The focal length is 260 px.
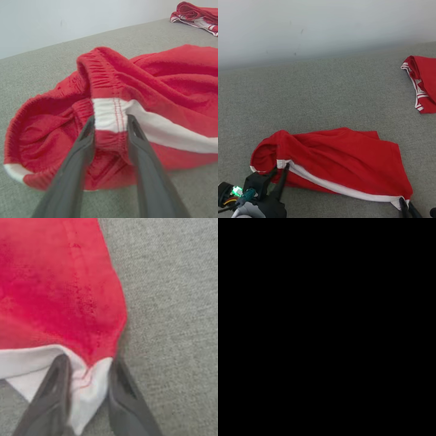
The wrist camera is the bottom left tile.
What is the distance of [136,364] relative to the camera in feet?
0.317

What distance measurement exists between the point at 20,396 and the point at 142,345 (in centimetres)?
5.4

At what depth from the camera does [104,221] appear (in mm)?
140

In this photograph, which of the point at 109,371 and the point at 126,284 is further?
the point at 126,284

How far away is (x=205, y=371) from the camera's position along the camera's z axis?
0.303ft

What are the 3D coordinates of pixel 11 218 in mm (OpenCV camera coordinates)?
(-47, -53, 128)

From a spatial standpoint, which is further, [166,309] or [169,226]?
[169,226]

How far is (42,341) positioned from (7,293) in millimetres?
30

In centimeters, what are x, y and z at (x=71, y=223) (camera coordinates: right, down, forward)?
(-1.9, -5.1, 13.2)

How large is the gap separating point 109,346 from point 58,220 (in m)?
0.072

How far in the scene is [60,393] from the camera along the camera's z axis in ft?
0.263

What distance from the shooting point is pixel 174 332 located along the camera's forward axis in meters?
0.100

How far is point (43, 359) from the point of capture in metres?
0.103

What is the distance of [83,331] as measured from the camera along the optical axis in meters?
0.106

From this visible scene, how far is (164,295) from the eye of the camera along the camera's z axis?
0.109m

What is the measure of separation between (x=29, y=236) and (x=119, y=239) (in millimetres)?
43

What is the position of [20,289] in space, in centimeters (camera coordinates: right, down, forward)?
(-4.0, -1.7, 11.6)

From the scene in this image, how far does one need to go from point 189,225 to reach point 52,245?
0.064 meters

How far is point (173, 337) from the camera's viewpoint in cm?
9.9

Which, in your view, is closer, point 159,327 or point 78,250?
point 159,327

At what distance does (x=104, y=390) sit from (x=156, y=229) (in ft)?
0.271
